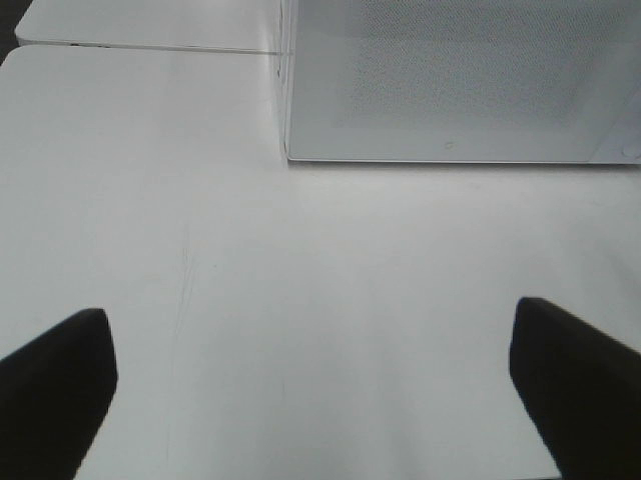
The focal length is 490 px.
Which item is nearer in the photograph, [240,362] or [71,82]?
[240,362]

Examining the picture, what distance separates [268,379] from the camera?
38.0 centimetres

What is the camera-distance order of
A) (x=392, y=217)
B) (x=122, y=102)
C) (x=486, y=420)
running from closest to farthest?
(x=486, y=420), (x=392, y=217), (x=122, y=102)

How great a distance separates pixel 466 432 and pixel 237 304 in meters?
0.204

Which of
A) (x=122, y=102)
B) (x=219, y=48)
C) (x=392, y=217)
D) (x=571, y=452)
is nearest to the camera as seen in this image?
(x=571, y=452)

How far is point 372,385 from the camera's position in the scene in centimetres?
38.3

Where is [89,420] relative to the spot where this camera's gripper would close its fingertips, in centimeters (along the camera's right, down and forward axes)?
(-5.0, 1.2, -1.3)

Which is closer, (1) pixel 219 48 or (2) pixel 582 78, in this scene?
(2) pixel 582 78

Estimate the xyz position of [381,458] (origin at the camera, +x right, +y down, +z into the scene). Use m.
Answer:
(0.044, 0.168, 0.348)

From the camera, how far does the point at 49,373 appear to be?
9.3cm

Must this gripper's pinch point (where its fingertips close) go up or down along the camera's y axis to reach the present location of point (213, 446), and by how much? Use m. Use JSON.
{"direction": "down", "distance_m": 0.127}

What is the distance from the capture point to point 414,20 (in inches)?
16.48

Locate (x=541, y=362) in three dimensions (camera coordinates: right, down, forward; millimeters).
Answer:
(49, 32, 109)

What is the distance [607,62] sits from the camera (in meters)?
0.467

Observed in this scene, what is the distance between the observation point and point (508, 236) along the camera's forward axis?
0.500m

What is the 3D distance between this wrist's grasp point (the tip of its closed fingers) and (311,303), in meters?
0.311

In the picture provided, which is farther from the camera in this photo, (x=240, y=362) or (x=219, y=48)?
(x=219, y=48)

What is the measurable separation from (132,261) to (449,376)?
288mm

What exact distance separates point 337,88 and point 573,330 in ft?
1.280

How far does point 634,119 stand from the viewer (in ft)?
1.716

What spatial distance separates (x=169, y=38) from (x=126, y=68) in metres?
0.093

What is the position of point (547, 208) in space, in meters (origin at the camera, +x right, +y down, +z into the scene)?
(0.245, -0.010, 0.533)

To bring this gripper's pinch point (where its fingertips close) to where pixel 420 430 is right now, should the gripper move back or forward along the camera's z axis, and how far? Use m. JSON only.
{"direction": "forward", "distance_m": 0.242}

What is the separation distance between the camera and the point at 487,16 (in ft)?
1.386

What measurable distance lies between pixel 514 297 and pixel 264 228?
0.240 meters

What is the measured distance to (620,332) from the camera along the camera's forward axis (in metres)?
0.435

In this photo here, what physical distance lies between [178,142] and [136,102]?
9.4 centimetres
